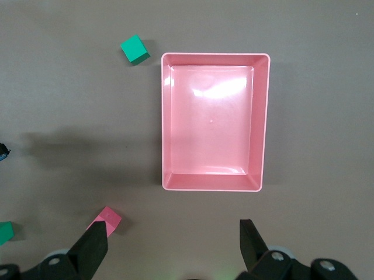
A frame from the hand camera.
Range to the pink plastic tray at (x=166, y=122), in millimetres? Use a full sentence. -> From the lens, the pink plastic tray at (x=166, y=122) is about 571 millimetres away.
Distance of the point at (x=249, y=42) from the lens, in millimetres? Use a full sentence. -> The range from the camera to the point at (x=249, y=42) is 581 millimetres.
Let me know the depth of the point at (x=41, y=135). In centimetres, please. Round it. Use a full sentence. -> From the lens, the point at (x=41, y=135) is about 64 centimetres away.
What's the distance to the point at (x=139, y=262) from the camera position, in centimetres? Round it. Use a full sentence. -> The camera sees the point at (x=139, y=262) at a depth of 70 centimetres.
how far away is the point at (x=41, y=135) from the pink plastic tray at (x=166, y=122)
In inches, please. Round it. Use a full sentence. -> The point at (x=41, y=135) lies at a distance from the pink plastic tray at (x=166, y=122) of about 15 inches.
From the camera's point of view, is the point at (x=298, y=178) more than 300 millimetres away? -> yes
